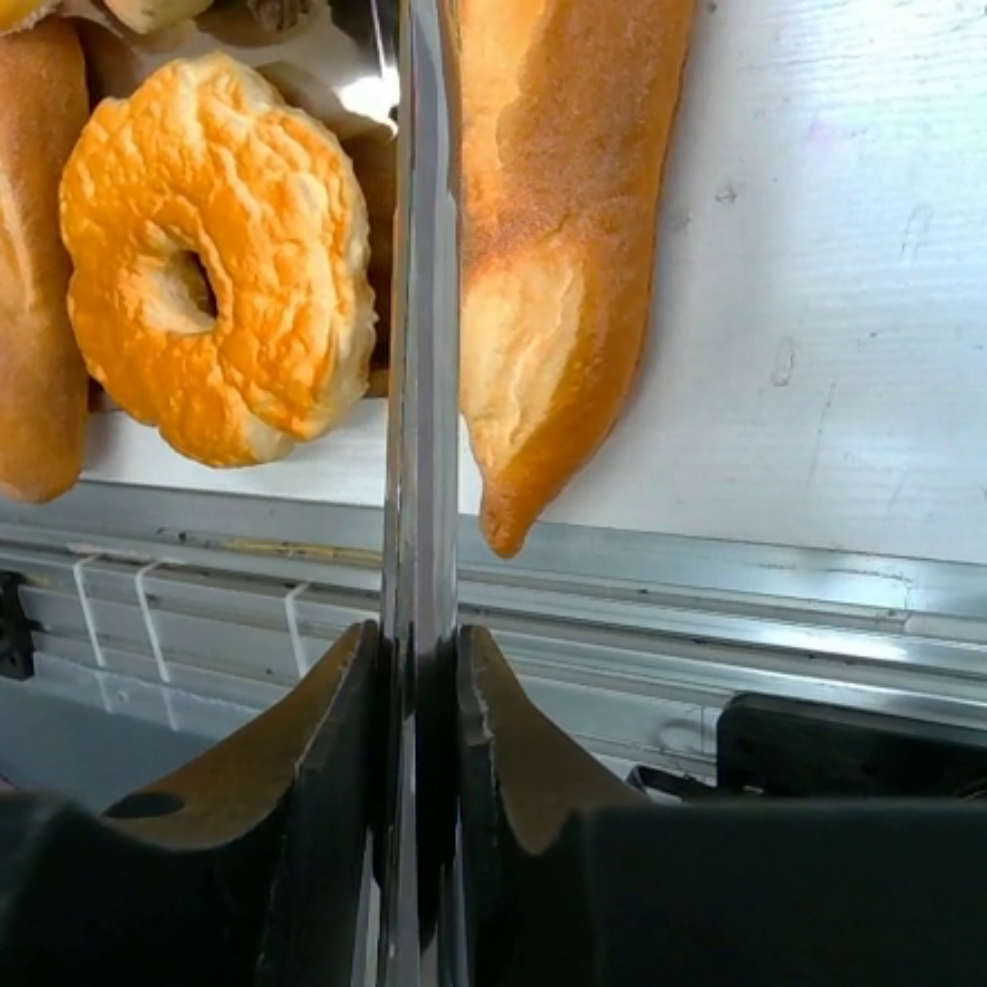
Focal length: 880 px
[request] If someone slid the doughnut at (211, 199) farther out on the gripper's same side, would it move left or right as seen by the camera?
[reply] Left.
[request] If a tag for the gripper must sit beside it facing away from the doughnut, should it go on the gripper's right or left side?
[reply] Right.
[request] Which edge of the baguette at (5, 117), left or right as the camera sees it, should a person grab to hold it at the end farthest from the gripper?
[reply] Left.
